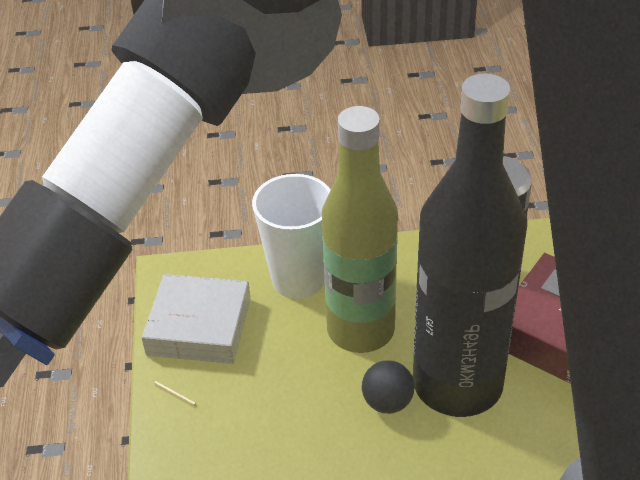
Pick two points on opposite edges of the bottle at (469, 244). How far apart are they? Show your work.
Physical size ≈ 7.5 cm
Endpoints: (419, 237), (523, 252)
Apparent size = √((523 − 419)² + (252 − 237)²) = 105 px
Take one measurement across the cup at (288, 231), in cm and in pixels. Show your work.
Physical size ≈ 11.1 cm
Endpoints: (285, 296), (292, 174)
Apparent size = √((292 − 285)² + (296 − 174)²) = 122 px
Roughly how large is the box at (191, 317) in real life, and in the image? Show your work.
Physical size ≈ 8.1 cm
Endpoints: (150, 314), (244, 322)
Apparent size = √((244 − 150)² + (322 − 314)²) = 94 px
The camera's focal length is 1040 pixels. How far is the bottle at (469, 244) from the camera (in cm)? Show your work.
Distance = focal length × physical size ÷ apparent size = 1040 × 7.5 ÷ 105 = 74.3 cm
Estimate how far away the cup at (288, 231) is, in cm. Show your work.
Distance = focal length × physical size ÷ apparent size = 1040 × 11.1 ÷ 122 = 94.6 cm
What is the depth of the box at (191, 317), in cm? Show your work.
Distance = focal length × physical size ÷ apparent size = 1040 × 8.1 ÷ 94 = 89.6 cm
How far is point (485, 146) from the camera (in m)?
0.67
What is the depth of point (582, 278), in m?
0.42
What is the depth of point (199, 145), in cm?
222.3
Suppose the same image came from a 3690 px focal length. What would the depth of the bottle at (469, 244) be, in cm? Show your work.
Distance = focal length × physical size ÷ apparent size = 3690 × 7.5 ÷ 105 = 263.6 cm
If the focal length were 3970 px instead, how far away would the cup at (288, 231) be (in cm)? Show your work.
Distance = focal length × physical size ÷ apparent size = 3970 × 11.1 ÷ 122 = 361.2 cm
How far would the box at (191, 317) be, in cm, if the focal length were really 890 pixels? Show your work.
Distance = focal length × physical size ÷ apparent size = 890 × 8.1 ÷ 94 = 76.7 cm
